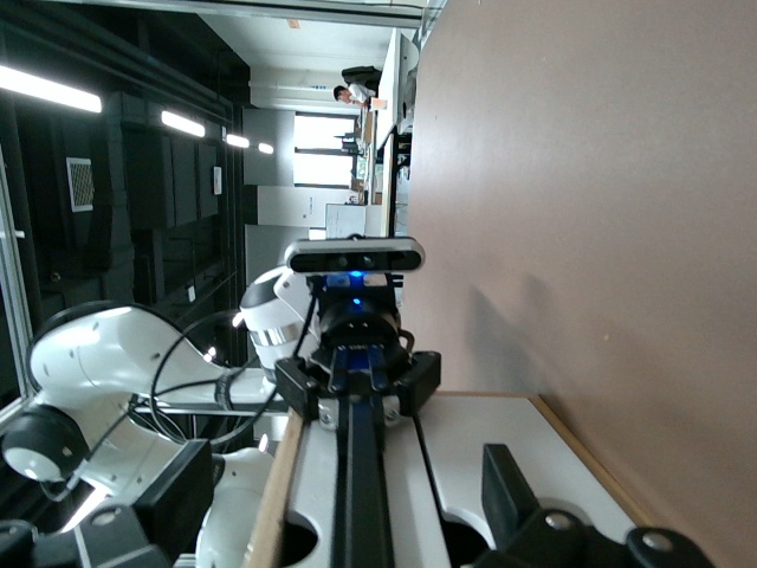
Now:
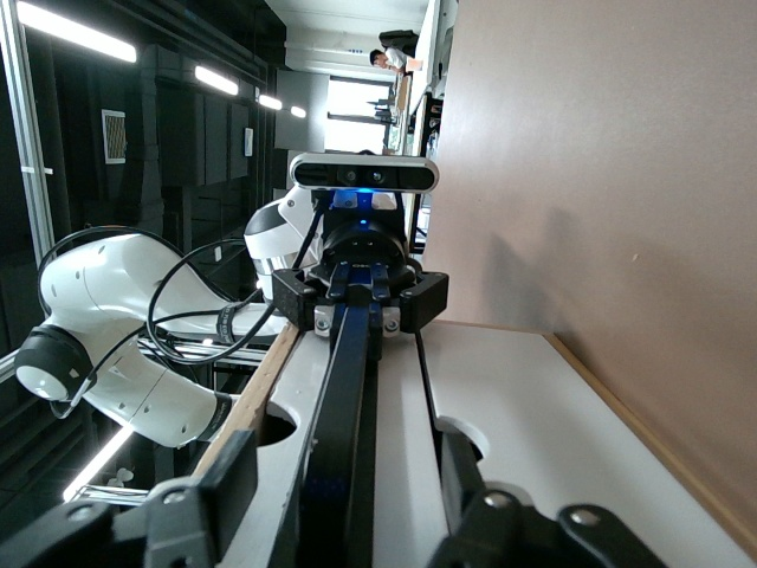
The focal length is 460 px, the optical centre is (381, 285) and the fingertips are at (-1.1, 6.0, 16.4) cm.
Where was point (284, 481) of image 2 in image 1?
out of view
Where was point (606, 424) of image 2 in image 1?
[595, 500]
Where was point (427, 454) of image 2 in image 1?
[440, 552]
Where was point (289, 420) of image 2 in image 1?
[309, 528]
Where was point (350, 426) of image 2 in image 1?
[379, 551]
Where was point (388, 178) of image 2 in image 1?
[378, 261]
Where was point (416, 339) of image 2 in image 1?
[414, 420]
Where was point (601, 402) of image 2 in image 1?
[589, 474]
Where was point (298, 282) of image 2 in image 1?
[301, 374]
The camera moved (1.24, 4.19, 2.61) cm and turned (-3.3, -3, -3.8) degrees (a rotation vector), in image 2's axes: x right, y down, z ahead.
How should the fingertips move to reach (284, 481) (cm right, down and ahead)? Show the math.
Same point in image 1: out of view, so can't triangulate
Depth ≈ 16.1 cm
Right of the camera = (x − centre x) × depth ÷ focal length = (284 − 381) × 16.1 ÷ 460 = -3.4 cm
Down from the camera = (y − centre y) × depth ÷ focal length = (481 − 285) × 16.1 ÷ 460 = 6.9 cm
Offset = (right, down, depth) − fingertips = (-3.4, 6.9, 16.1) − (-1.1, 6.0, 16.4) = (-2.3, 0.9, -0.3) cm
Between the fingers? maybe
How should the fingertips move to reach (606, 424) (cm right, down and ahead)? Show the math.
Same point in image 1: (595, 500)
Lens distortion: small
Corrected for the turn = (595, 500) rotated by (3.3, 3, 3.8) degrees = (605, 488)
Parallax in y = 488 − 424 = 64 px
Pixels from centre = 488 − 285 = 203 px
Depth = (focal length × move down − pixels from centre × move ahead) ÷ parallax = (460 × 4.19 − 203 × 2.61) ÷ 64 = (1927.4 − 529.83) ÷ 64 = 1397.57 ÷ 64 = 21.8 cm
Right of the camera = (x − centre x) × depth ÷ focal length = (606 − 381) × 21.8 ÷ 460 = 10.7 cm
Down from the camera = (y − centre y) × depth ÷ focal length = (424 − 285) × 21.8 ÷ 460 = 6.6 cm
Offset = (right, down, depth) − fingertips = (10.7, 6.6, 21.8) − (-1.1, 6.0, 16.4) = (11.8, 0.6, 5.4) cm
Between the fingers? no
